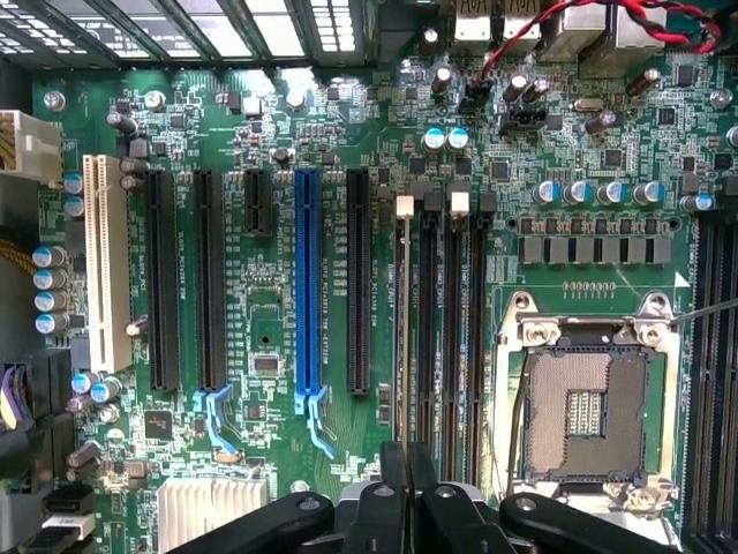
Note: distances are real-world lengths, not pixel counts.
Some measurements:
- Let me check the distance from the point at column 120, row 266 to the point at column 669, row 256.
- 22.4 cm
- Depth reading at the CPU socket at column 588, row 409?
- 19.2 cm
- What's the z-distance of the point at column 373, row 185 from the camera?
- 18.9 cm
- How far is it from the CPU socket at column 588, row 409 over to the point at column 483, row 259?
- 7.8 cm
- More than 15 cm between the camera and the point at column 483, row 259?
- yes
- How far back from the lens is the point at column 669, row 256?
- 18.2 cm
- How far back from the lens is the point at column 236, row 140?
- 18.8 cm
